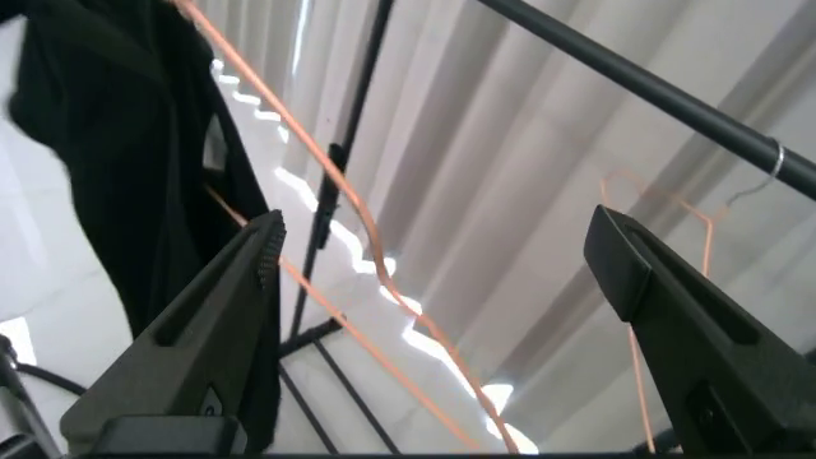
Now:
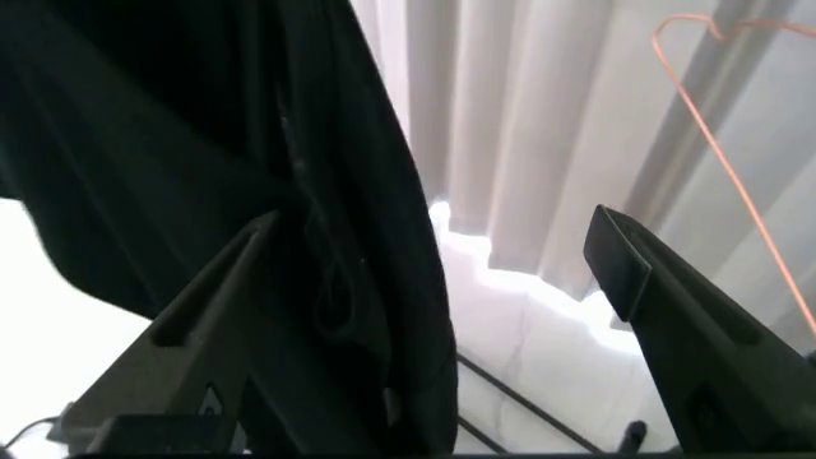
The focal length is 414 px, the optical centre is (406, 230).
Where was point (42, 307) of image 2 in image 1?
out of view
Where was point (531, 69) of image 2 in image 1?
[509, 174]
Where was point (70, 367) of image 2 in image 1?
out of view
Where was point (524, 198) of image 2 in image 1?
[467, 277]
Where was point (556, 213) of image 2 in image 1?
[488, 299]
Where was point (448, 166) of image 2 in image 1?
[412, 227]
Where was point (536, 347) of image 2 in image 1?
[430, 415]
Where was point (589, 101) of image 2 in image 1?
[545, 216]
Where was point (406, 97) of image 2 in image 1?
[400, 156]
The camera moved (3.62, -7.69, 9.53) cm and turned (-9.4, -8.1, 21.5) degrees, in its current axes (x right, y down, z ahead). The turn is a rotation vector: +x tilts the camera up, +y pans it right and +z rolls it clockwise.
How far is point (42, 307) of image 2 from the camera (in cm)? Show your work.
In image 1: out of view, so can't triangulate
Estimated depth ~ 134.3 cm
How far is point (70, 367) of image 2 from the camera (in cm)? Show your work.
In image 1: out of view, so can't triangulate
Estimated depth ~ 121.2 cm
